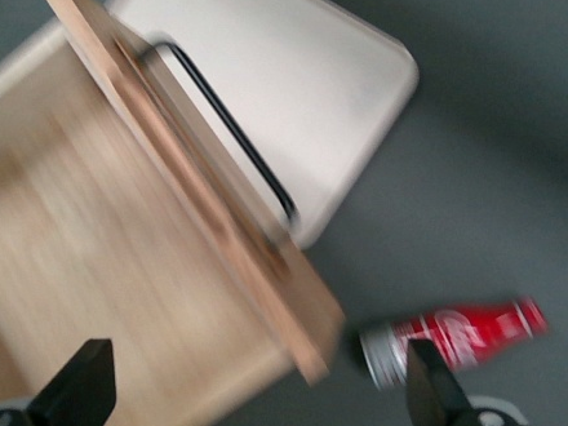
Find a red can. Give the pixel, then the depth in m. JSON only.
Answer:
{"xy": [455, 333], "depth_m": 0.528}

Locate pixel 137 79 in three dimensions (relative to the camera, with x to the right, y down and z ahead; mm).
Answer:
(-84, -77, 280)

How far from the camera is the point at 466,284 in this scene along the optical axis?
56.7cm

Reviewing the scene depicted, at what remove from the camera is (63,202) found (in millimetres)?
375

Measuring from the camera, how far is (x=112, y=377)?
14.5cm

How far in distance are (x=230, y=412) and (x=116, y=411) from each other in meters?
0.287

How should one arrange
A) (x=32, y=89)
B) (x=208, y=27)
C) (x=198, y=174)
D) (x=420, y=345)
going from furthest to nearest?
(x=208, y=27), (x=32, y=89), (x=198, y=174), (x=420, y=345)

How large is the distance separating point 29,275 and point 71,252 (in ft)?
0.132

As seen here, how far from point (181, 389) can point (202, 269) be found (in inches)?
3.35

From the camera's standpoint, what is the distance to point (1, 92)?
0.329 meters

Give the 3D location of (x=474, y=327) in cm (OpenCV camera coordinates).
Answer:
(19.9, 11.9, 52.7)

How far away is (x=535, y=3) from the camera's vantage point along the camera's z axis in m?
0.536

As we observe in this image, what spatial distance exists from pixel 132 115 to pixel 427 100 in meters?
0.398

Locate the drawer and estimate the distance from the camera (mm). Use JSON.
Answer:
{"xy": [62, 256], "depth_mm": 377}

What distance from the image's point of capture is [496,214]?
0.558 m

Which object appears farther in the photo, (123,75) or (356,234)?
(356,234)

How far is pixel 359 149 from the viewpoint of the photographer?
58.1 cm

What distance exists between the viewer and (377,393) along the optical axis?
593mm

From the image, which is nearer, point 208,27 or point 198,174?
point 198,174
